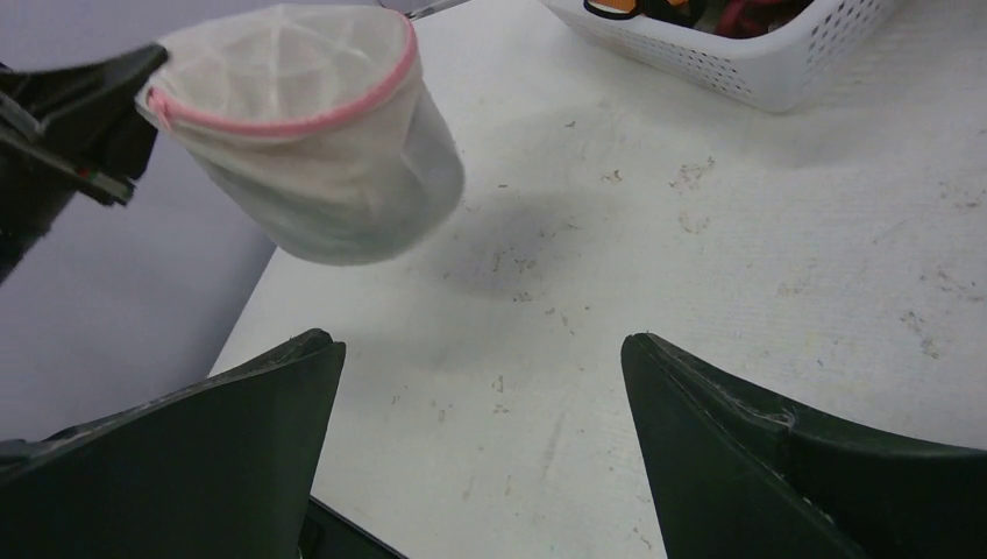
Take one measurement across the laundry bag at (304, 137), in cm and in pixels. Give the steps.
Real span ~ 14.5 cm
Edge pixels: (207, 172), (428, 93)
Apparent span = sqrt((428 - 207)**2 + (172 - 93)**2) = 235 px
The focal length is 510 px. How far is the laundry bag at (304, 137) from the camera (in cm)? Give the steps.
Distance from the camera = focal length * real span / apparent span = 510 * 14.5 / 235 = 31.5 cm
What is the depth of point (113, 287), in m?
0.63
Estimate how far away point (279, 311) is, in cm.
65.5
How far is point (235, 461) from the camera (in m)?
0.09
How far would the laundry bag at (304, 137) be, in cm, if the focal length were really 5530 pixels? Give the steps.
Distance from the camera = focal length * real span / apparent span = 5530 * 14.5 / 235 = 341.2 cm
